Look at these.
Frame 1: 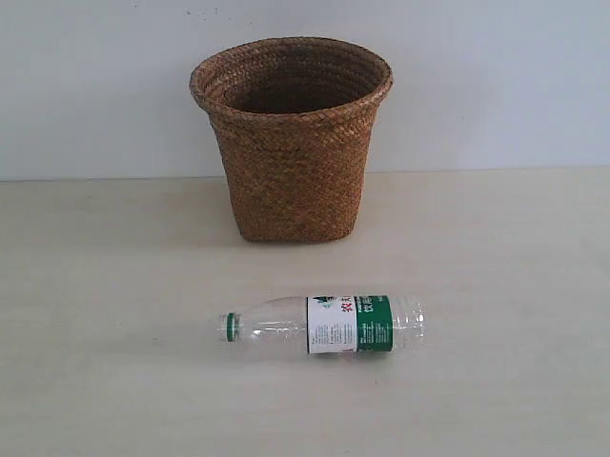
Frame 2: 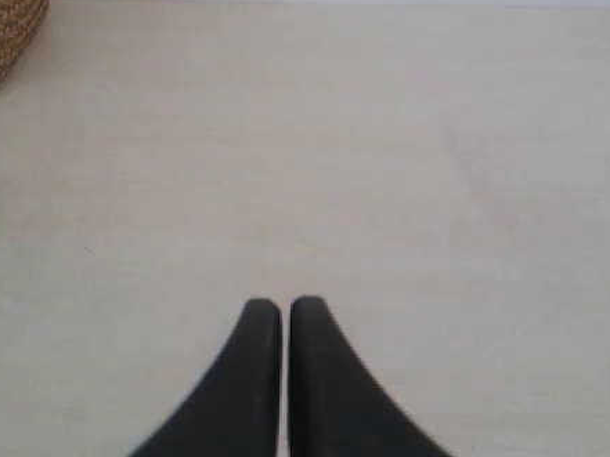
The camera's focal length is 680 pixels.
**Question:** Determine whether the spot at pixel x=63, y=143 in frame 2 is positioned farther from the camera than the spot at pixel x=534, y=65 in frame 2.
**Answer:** no

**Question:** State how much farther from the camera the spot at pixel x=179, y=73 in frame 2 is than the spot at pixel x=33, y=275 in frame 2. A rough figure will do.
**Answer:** 17 cm

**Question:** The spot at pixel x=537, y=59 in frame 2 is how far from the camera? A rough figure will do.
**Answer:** 57 cm

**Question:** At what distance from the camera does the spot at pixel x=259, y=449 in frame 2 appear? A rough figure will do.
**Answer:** 7 cm

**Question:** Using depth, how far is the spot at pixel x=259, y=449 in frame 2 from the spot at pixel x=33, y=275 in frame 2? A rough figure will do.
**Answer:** 33 cm

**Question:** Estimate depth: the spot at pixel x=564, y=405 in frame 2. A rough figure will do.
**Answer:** 32 cm

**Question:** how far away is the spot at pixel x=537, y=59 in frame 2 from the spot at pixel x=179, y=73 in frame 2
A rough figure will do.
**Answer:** 30 cm

